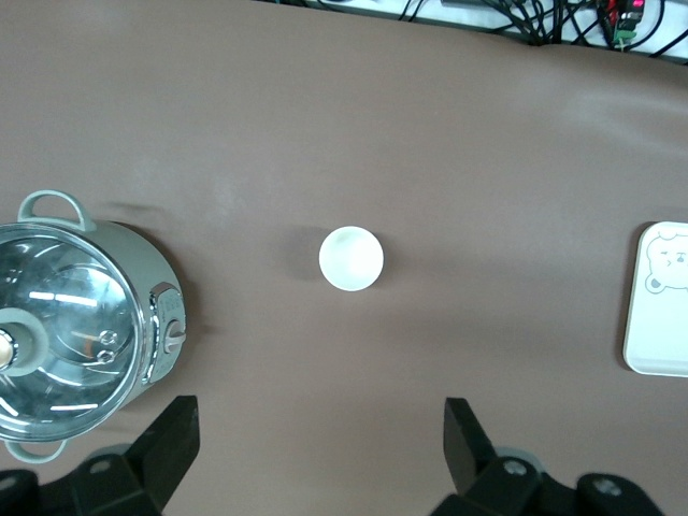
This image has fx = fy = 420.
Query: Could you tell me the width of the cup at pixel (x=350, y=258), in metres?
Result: roughly 0.080 metres
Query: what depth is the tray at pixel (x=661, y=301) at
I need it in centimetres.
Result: Roughly 59.6 centimetres from the viewpoint.
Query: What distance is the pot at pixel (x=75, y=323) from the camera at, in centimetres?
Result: Roughly 52.4 centimetres from the viewpoint.
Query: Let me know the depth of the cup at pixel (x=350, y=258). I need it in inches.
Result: About 20.3 inches.
